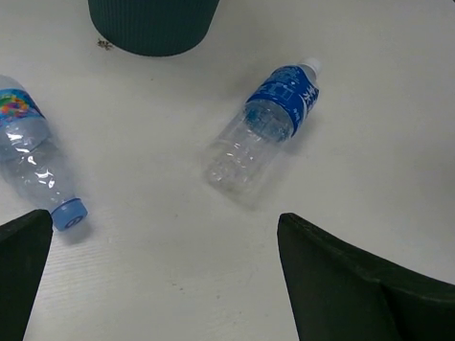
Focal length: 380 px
With zero at the image's left edge, would a horizontal ruler reading at the rainbow-label bottle at (17, 137) exceed one at the blue-label bottle at (268, 123)?
a: no
b: yes
=> a: no
Would a rightward swipe starting at the rainbow-label bottle at (17, 137), as seen by the camera, head toward the blue-label bottle at (268, 123)?
a: no
b: yes
=> b: yes
